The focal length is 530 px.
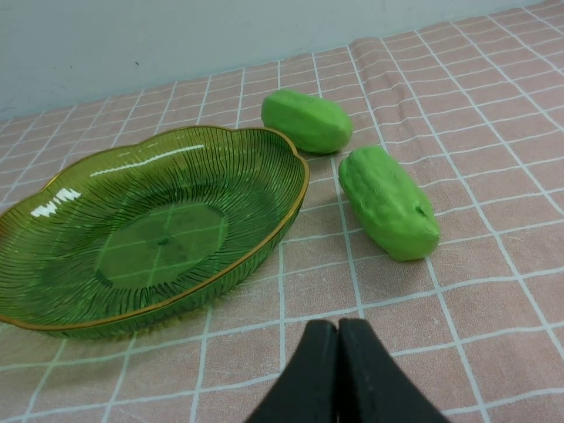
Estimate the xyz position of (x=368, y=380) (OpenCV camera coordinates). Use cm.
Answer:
(1.4, 2.8, 8.6)

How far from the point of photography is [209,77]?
0.747 meters

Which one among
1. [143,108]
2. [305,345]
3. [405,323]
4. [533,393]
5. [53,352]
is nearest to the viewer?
[305,345]

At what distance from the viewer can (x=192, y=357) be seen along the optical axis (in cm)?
32.1

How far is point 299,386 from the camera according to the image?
86 millimetres

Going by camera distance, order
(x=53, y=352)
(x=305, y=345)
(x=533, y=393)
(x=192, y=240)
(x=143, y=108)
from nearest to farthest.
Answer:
(x=305, y=345), (x=533, y=393), (x=53, y=352), (x=192, y=240), (x=143, y=108)

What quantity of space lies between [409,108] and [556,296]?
11.13 inches

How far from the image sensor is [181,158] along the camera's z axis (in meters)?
0.491

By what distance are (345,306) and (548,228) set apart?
14.2cm

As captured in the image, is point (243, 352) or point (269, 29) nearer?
point (243, 352)

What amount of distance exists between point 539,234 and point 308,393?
0.297 meters

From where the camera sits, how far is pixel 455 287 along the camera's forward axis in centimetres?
31.1

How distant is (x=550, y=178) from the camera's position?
37.8 centimetres

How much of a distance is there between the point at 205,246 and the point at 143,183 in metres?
0.115

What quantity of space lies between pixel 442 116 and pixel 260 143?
17.7cm

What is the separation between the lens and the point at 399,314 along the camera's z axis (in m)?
0.307

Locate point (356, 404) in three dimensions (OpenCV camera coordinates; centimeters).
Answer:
(1.2, 3.1, 8.4)

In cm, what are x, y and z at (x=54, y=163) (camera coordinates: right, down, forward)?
(-25.3, -5.4, 61.9)

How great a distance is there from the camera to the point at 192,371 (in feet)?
1.025

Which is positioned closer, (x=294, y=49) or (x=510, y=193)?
(x=510, y=193)

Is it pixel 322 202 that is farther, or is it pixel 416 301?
pixel 322 202

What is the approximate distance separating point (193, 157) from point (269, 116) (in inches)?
3.12

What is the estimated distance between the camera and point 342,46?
2.379 ft
